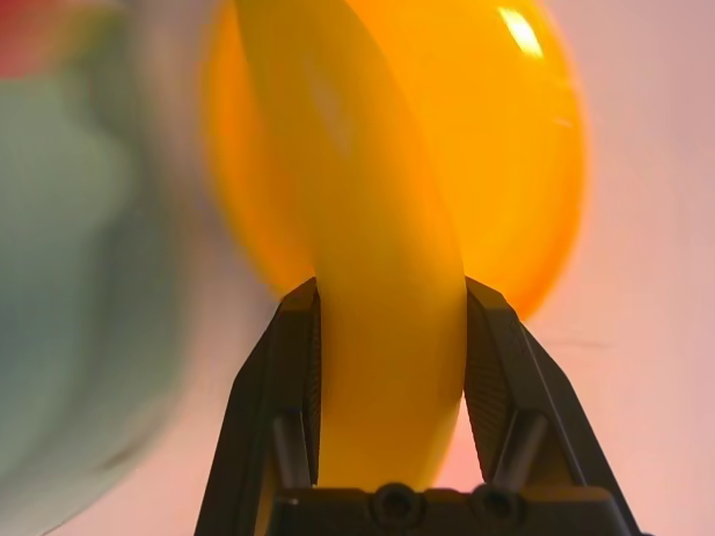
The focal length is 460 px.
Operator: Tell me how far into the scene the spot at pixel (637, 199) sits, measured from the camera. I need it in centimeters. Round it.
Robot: 29
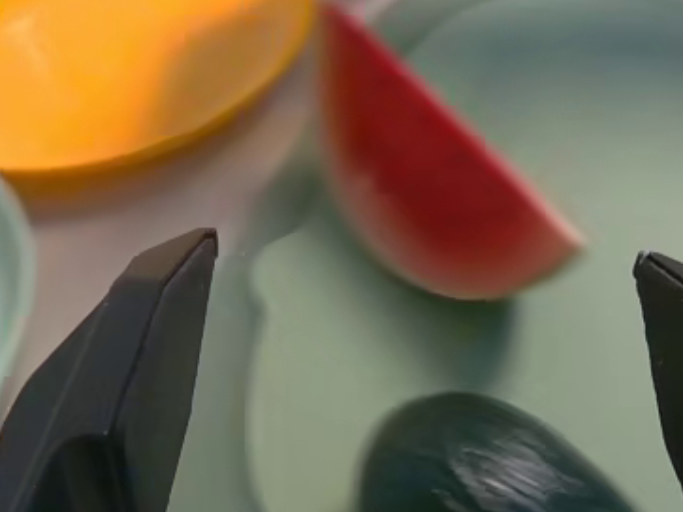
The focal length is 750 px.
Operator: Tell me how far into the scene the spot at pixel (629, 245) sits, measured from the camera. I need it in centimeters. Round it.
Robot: 26
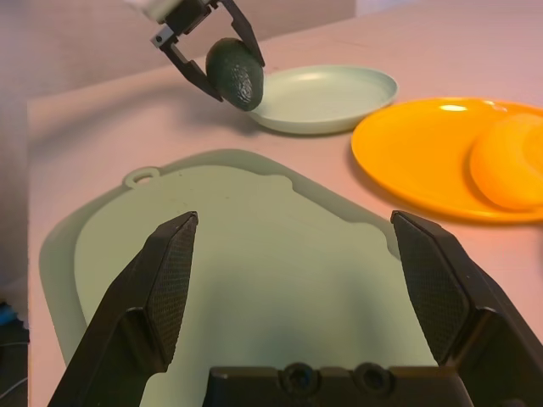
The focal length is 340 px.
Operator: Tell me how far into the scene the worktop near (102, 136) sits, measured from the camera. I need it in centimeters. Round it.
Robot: 43
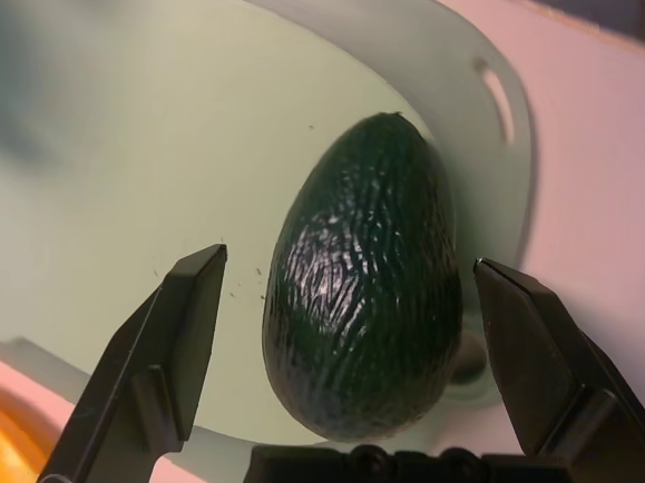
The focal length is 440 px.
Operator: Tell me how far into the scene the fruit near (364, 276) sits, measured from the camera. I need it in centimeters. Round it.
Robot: 9
